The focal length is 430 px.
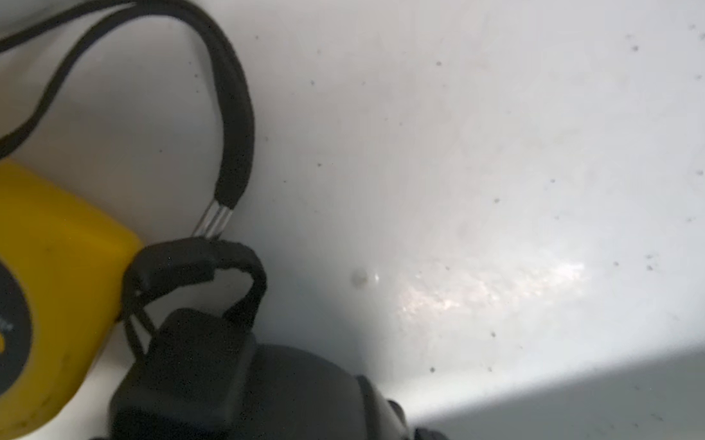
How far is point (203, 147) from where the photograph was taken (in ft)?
0.294

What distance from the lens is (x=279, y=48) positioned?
87 millimetres

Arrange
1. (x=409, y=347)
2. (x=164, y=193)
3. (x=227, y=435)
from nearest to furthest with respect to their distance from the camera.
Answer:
(x=227, y=435)
(x=164, y=193)
(x=409, y=347)

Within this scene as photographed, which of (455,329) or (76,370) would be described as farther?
(455,329)

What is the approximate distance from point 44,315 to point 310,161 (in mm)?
60

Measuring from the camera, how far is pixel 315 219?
99mm

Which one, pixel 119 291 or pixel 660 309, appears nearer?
pixel 119 291

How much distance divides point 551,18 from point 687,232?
0.056 m

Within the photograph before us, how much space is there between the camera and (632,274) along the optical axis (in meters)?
0.116

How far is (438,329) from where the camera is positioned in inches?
4.44

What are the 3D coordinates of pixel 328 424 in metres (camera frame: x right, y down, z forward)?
(-0.005, 0.034, 0.078)

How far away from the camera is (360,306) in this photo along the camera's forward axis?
0.354 feet

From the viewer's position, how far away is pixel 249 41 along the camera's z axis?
0.086 m

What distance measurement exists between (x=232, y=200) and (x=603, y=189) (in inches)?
3.20

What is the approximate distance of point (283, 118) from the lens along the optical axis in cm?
9.1

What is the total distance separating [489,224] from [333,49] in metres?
0.051

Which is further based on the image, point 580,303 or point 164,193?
point 580,303

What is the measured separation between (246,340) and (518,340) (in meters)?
0.068

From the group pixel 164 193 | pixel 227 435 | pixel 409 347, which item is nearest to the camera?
pixel 227 435

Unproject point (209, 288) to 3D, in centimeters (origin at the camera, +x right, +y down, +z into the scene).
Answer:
(-3.4, 1.5, 9.8)

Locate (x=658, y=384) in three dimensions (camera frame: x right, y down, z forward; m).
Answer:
(0.072, 0.037, 0.126)

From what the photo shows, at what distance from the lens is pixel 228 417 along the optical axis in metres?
0.069

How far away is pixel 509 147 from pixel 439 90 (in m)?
0.020
